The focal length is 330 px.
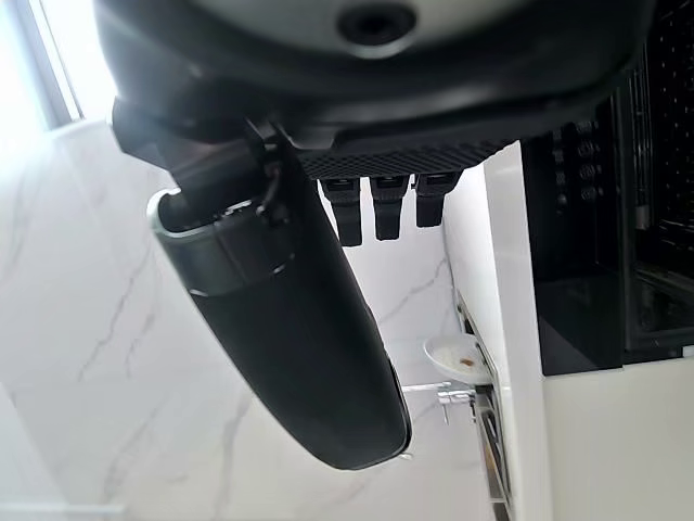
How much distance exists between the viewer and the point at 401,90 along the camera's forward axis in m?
0.05

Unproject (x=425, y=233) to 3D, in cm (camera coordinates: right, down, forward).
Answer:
(21.7, -10.0, 87.6)

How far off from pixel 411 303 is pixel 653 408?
1.847 feet

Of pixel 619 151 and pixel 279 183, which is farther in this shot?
pixel 619 151

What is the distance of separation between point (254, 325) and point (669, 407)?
0.59 metres

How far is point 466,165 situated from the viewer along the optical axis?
0.265 feet

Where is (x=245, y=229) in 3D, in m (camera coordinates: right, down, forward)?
(-0.019, -0.008, 0.061)

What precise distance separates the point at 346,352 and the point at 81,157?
1.17 metres

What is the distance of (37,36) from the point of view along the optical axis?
847 mm

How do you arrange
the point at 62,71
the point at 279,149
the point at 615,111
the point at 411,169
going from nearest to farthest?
the point at 279,149 < the point at 411,169 < the point at 615,111 < the point at 62,71

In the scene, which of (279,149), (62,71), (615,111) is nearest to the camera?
(279,149)

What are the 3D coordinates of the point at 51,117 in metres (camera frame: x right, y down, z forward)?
(-0.816, -0.426, 0.897)

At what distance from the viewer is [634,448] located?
0.44m

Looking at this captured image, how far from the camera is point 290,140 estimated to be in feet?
0.20

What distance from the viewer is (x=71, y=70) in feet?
2.83

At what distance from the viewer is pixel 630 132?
358 millimetres

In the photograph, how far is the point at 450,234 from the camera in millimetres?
769

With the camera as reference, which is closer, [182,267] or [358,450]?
[182,267]

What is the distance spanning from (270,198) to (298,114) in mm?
15

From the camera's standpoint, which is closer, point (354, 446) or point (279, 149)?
point (279, 149)

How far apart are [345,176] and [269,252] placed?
1.41 inches

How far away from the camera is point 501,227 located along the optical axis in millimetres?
377

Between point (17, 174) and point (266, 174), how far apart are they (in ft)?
4.38
